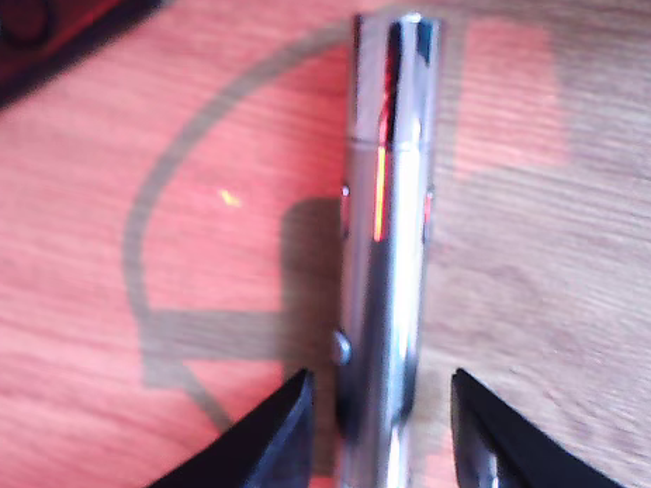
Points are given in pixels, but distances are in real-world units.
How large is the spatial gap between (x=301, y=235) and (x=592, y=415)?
0.251ft

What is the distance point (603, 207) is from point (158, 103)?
95 mm

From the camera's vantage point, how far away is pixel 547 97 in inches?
4.95

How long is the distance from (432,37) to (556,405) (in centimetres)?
8.4

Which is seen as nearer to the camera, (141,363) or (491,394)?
(491,394)

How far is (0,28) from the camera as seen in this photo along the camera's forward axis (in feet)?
0.423

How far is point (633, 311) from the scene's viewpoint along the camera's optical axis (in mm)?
133

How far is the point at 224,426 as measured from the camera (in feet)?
0.499

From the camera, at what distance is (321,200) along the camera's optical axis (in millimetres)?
137

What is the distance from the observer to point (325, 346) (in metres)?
0.144

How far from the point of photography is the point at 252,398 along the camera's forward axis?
0.149 m

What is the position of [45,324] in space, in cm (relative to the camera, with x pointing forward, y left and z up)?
(15.2, 6.4, -1.8)

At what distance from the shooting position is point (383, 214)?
0.390 feet

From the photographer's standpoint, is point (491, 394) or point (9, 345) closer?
point (491, 394)

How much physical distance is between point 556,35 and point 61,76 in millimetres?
101

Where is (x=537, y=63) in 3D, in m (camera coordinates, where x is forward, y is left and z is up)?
(0.125, -0.042, 0.036)

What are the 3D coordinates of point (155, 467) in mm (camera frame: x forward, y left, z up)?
(157, 41, -54)

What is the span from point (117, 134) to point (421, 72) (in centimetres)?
6.6

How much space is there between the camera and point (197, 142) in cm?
13.7

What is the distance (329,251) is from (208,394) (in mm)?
45

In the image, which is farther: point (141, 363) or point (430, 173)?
point (141, 363)
